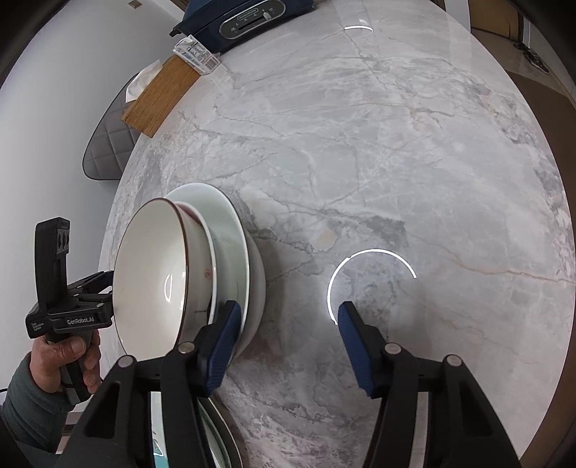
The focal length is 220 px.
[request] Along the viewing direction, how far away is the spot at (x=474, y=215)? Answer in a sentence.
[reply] In this image, the depth of the spot at (x=474, y=215) is roughly 10.9 centimeters.
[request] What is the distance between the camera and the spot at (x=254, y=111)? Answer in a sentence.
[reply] Along the camera's viewing axis, the spot at (x=254, y=111) is 22.8 centimeters out.
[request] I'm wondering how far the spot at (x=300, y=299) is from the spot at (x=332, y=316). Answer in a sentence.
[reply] A straight line from the spot at (x=332, y=316) to the spot at (x=300, y=299) would be 2.6 centimeters long.
